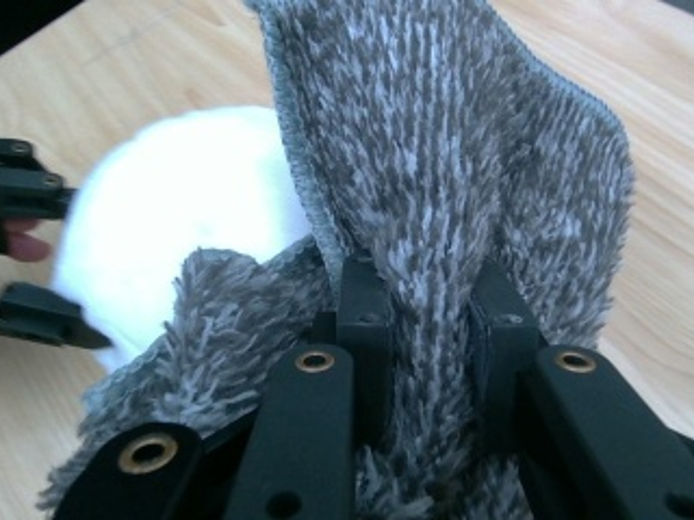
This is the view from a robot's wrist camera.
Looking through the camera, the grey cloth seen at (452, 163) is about 8 cm away.
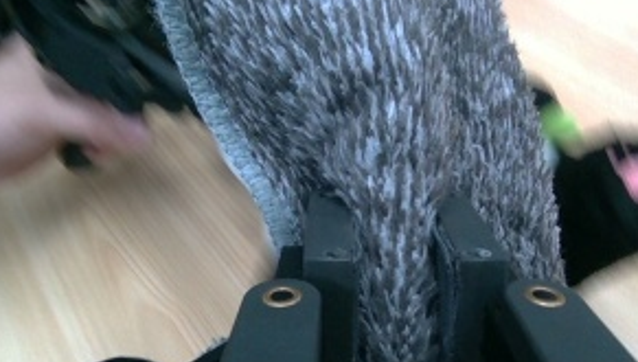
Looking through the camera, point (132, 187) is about 35 cm away.
